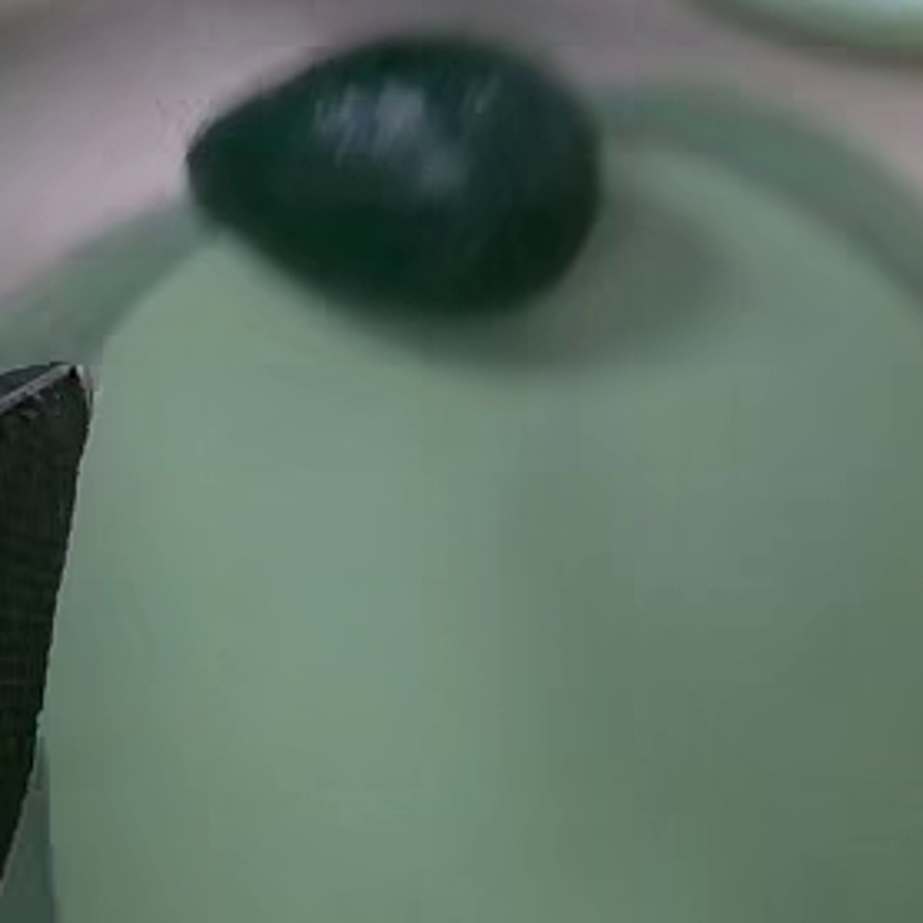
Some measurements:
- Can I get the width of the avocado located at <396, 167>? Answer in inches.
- Something like 2.0 in.
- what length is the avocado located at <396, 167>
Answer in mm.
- Looks like 79 mm.
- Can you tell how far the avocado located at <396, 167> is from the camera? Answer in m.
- Roughly 0.233 m from the viewpoint.
